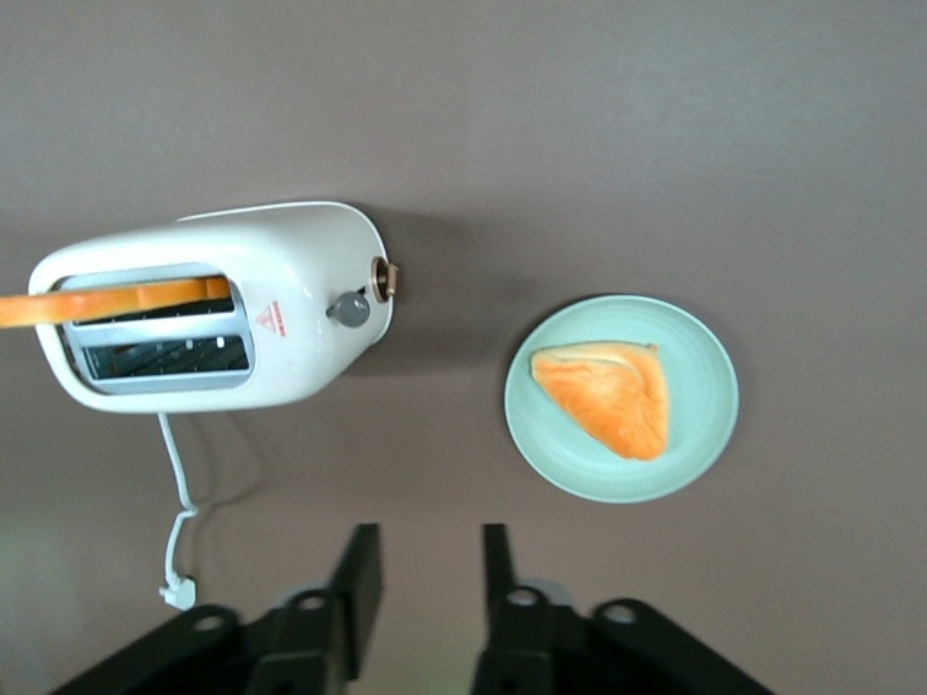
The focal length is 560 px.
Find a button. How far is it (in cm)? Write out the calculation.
Location: (346, 306)
Opposite edges: (337, 297), (363, 323)
Size in pixels = sqrt((363 - 337)^2 + (323 - 297)^2) = 37 px
Real size: about 2.4 cm
Depth = focal length * real size / size in pixels = 560 * 2.4 / 37 = 36.3 cm
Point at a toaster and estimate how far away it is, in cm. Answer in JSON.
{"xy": [296, 277], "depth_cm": 35.7}
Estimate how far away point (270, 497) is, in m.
0.611
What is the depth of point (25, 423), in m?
0.630
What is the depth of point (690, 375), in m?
0.489
